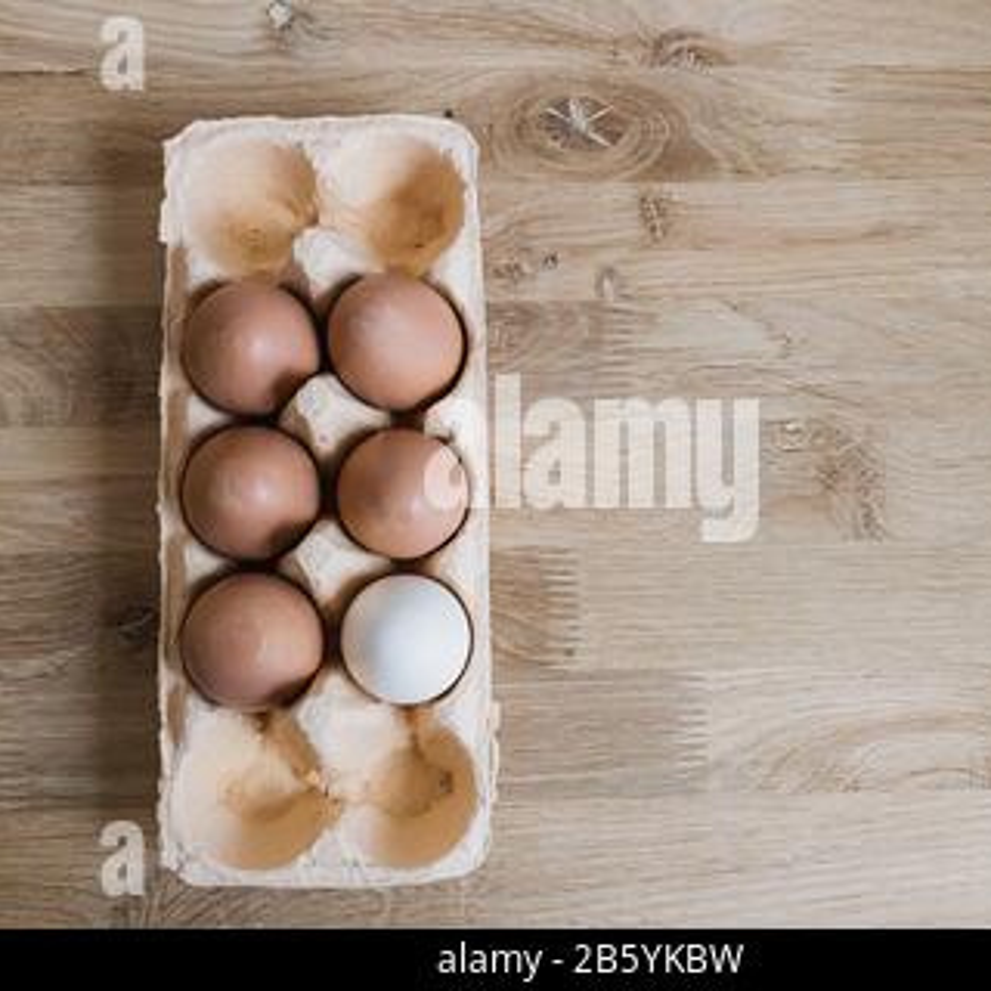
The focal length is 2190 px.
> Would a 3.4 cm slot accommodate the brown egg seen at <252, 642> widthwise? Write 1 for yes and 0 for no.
0
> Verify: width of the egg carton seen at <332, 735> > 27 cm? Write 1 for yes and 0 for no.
0
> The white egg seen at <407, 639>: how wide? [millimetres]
About 41 mm, judging by the image.
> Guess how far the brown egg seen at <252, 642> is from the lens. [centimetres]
The depth is 69.5 cm.
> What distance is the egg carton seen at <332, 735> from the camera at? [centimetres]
Its depth is about 71.1 cm.
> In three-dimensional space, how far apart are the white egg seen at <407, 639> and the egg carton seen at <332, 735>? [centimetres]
Looks like 4.6 cm.
